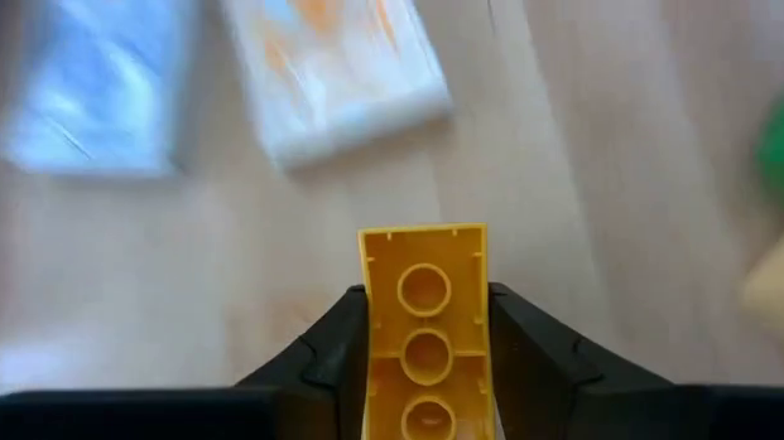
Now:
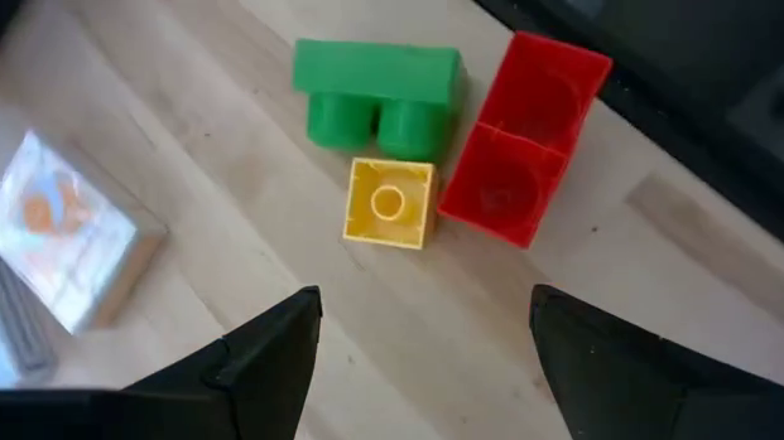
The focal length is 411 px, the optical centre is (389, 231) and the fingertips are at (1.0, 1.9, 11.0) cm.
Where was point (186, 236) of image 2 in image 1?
[469, 136]
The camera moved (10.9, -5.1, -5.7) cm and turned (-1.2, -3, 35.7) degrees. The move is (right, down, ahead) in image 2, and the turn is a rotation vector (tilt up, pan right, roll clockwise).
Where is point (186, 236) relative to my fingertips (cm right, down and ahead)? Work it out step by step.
Same point in image 1: (469, 136)
Lens distortion: small
With the camera's turn undone = (469, 136) rotated by (1.2, 3, -35.7) degrees = (416, 91)
Parallax in x = 416 - 186 = 230 px
Pixels from centre = 416 - 389 = 27 px
Depth = (focal length * move right - pixels from centre * move ahead) / parallax = (411 * 10.9 - 27 * (-5.7)) / 230 = (4479.9 - (-153.9)) / 230 = 4633.8 / 230 = 20.1 cm
Right of the camera = (x - centre x) * depth / focal length = (186 - 389) * 20.1 / 411 = -9.9 cm
Down from the camera = (y - centre y) * depth / focal length = (236 - 231) * 20.1 / 411 = 0.2 cm
Offset = (right, down, depth) - fingertips = (-9.9, 0.2, 20.1) - (1.0, 1.9, 11.0) = (-10.9, -1.7, 9.1) cm
Between the fingers? no
